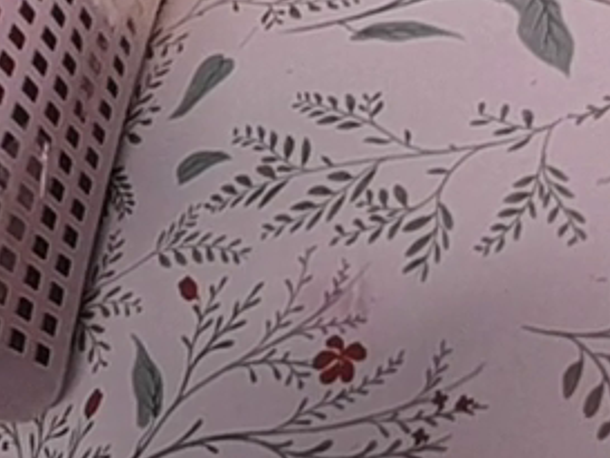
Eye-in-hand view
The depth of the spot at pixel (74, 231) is 25 cm.
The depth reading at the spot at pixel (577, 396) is 16 cm.
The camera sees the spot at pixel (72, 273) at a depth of 25 cm.
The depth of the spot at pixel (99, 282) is 27 cm.
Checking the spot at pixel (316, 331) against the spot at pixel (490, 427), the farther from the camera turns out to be the spot at pixel (316, 331).
